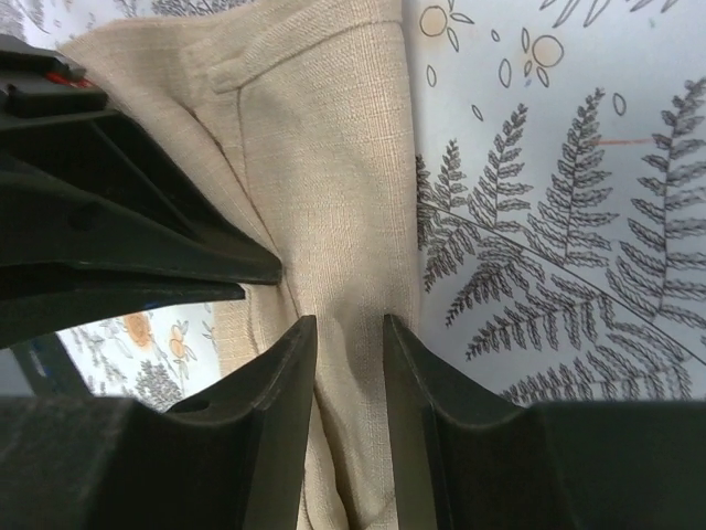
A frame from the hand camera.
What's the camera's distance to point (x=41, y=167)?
approximately 11.3 cm
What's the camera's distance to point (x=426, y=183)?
approximately 13.5 cm
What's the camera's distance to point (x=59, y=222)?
approximately 9.6 cm
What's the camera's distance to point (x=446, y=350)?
approximately 14.5 cm
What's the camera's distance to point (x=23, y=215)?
approximately 8.8 cm
